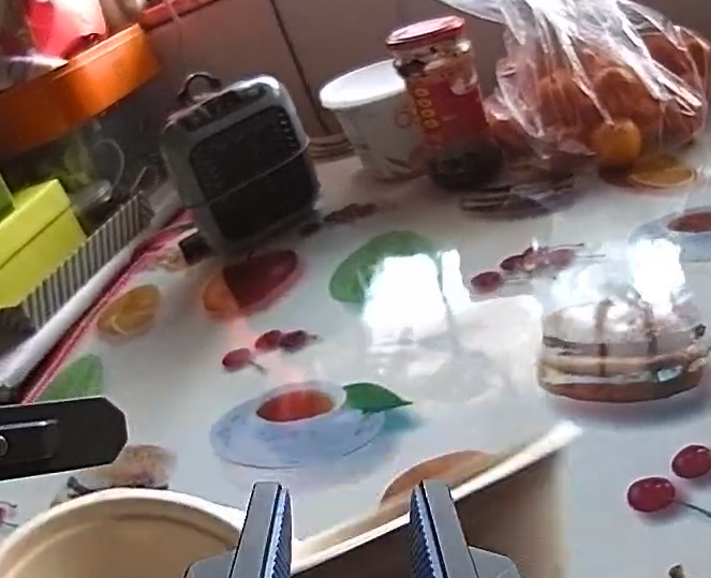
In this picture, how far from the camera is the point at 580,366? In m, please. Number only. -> 0.327
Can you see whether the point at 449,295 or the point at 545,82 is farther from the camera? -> point at 545,82
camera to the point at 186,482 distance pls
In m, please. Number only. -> 0.355
